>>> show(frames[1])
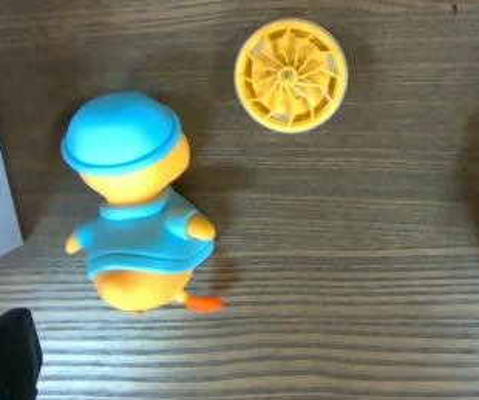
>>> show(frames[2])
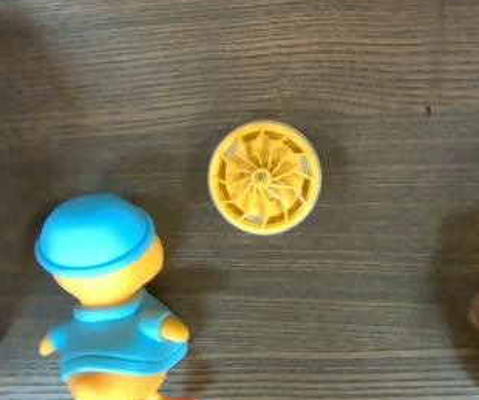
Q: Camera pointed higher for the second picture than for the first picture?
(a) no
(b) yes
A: (b) yes
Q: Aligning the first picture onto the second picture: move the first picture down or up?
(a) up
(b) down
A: (b) down
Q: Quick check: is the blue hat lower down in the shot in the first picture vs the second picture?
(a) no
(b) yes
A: (a) no
